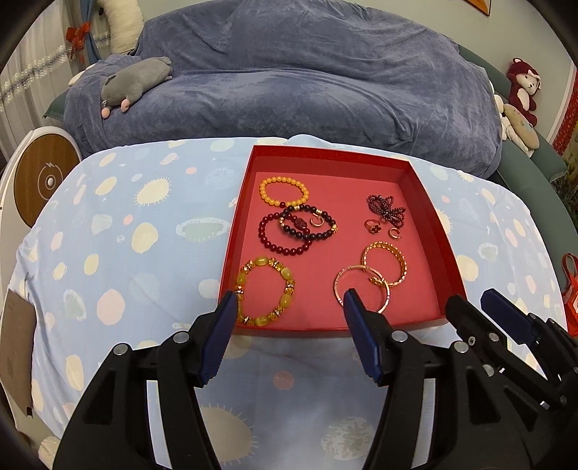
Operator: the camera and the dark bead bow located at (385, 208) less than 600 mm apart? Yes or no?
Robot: yes
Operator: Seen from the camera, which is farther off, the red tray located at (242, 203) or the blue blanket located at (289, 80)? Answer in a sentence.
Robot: Given the red tray located at (242, 203) and the blue blanket located at (289, 80), the farther one from the lens is the blue blanket.
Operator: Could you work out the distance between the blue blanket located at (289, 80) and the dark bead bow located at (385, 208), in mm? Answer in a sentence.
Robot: The estimated distance from the dark bead bow located at (385, 208) to the blue blanket located at (289, 80) is 759 mm.
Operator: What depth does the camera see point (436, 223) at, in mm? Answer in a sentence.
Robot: In camera coordinates, point (436, 223) has a depth of 233 mm.
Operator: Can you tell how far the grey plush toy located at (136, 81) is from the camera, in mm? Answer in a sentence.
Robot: The grey plush toy located at (136, 81) sits 632 mm from the camera.
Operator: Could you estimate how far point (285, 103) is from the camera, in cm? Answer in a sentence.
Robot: Point (285, 103) appears at a camera distance of 69.0 cm.
